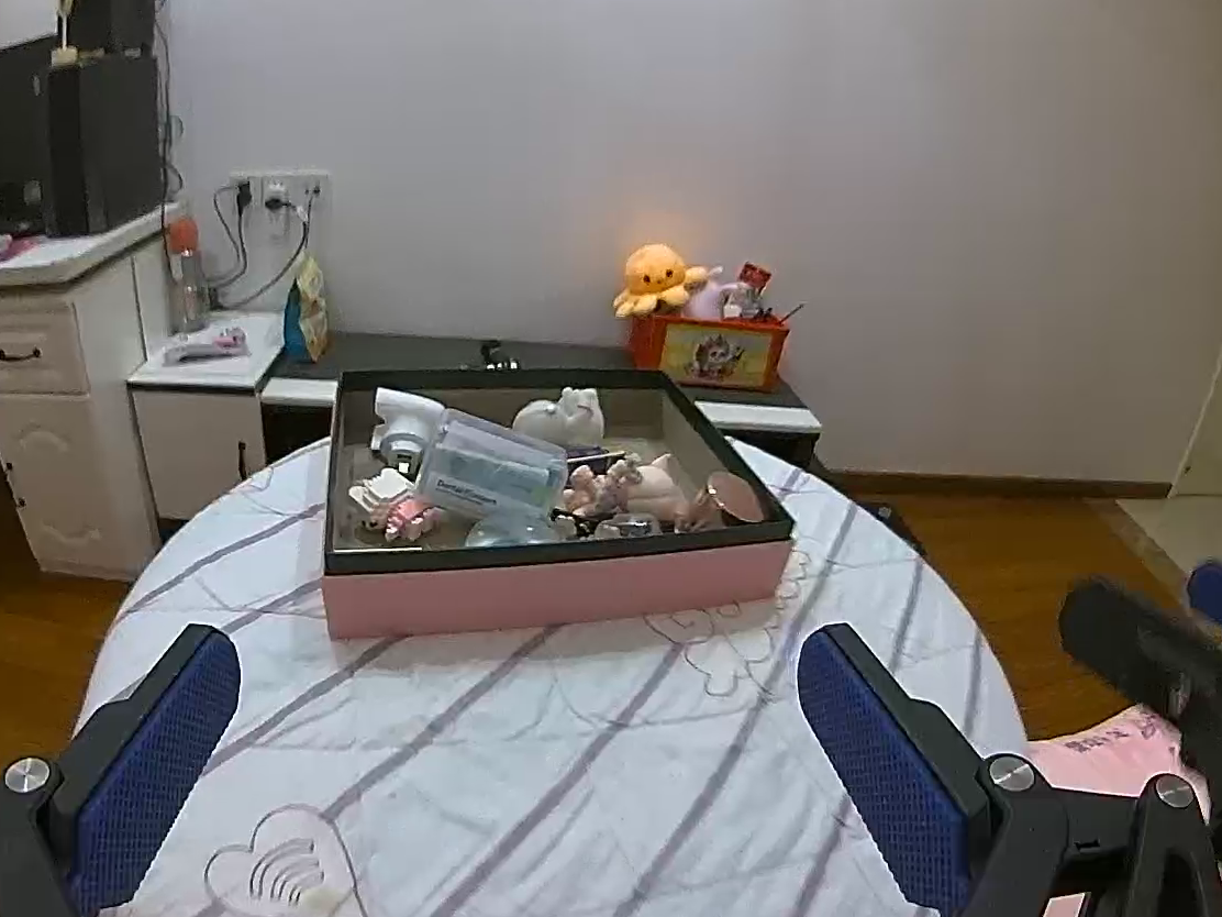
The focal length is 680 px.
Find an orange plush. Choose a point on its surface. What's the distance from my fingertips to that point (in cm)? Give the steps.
Where the fingertips would meet: at (511, 610), depth: about 13.1 cm
Orange plush: at (659, 278), depth: about 141.1 cm
Forward = object depth - fingertip depth = 141.1 - 13.1 = 128.0 cm
Right of the fingertips: about 31.7 cm
Down from the fingertips: about -36.9 cm
Distance = sqrt(forward^2 + right^2 + down^2) = sqrt(128.0^2 + 31.7^2 + (-36.9)^2) = 136.9 cm
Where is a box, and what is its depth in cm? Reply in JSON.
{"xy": [440, 586], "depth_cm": 35.6}
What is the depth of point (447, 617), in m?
0.37
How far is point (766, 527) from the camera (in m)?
0.39
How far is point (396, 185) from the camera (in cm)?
146.3
